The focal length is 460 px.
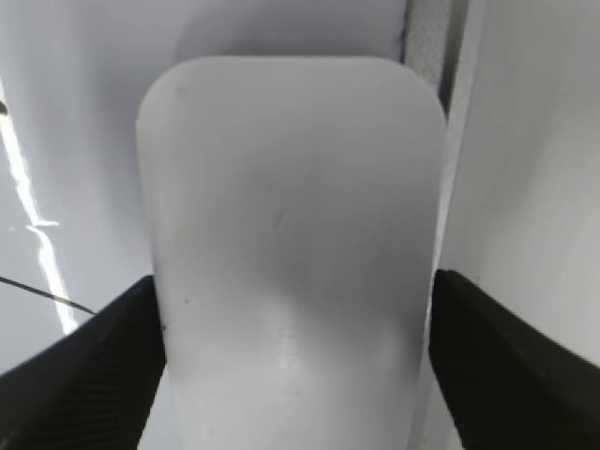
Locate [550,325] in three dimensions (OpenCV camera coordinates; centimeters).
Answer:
(9.6, 4.5, 17.8)

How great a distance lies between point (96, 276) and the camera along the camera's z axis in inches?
6.28

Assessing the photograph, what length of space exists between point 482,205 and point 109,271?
0.130 meters

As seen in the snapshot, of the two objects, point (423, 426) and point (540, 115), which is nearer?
point (540, 115)

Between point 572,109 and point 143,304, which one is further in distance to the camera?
point 572,109

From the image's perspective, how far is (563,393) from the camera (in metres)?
0.069

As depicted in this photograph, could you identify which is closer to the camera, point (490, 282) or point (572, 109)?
point (572, 109)

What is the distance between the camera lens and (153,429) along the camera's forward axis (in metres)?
0.189

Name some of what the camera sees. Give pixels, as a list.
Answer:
- eraser [290,226]

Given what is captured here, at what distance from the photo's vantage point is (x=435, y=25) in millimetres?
127

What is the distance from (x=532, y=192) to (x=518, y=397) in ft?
0.309

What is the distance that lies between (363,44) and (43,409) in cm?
11.0

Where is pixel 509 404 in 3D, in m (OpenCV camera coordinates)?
(0.037, 0.035, 0.082)

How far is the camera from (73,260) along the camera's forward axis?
0.157 metres

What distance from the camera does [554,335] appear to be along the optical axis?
18.0cm

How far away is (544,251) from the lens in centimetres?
16.5

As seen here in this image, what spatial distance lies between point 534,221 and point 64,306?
0.167 meters

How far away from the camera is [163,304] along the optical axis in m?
0.107
